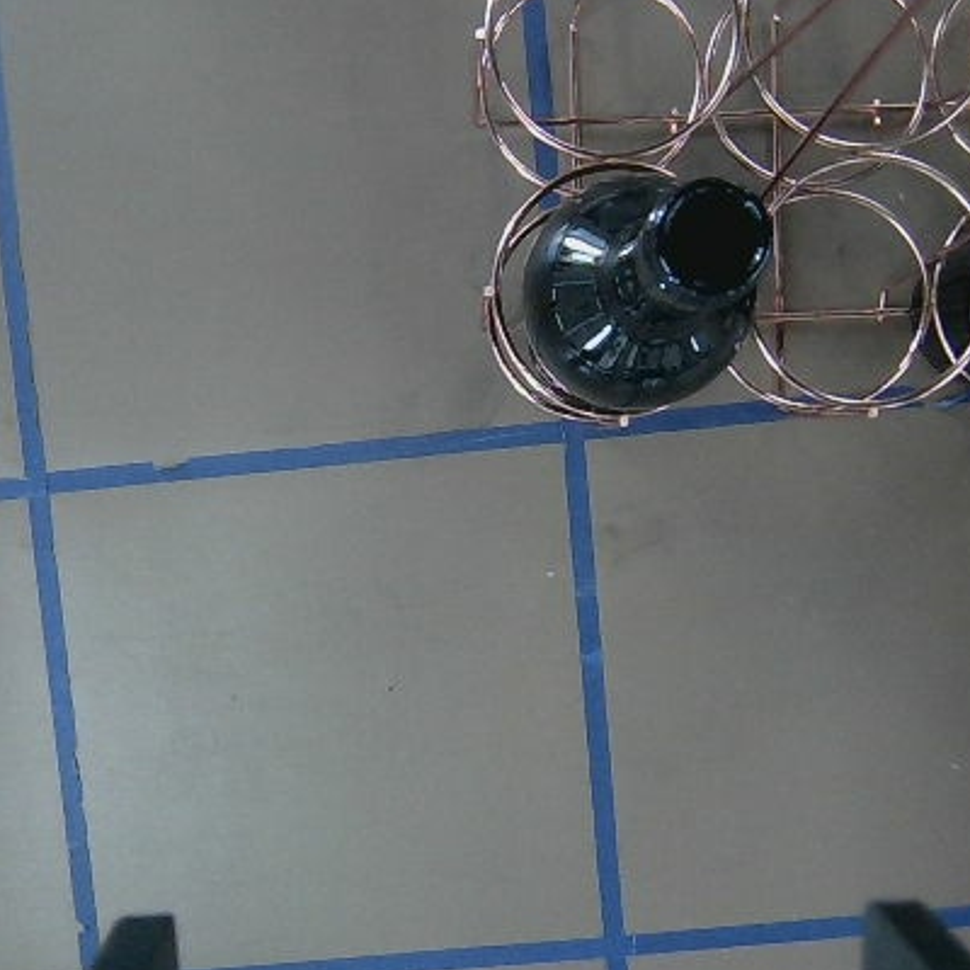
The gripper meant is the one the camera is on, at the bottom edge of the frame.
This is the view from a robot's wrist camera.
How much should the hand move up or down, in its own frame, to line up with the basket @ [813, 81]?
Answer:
Up: 21.7cm
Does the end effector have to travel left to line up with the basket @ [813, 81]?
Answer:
No
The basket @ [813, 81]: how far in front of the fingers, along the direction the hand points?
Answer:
Roughly 34.4cm
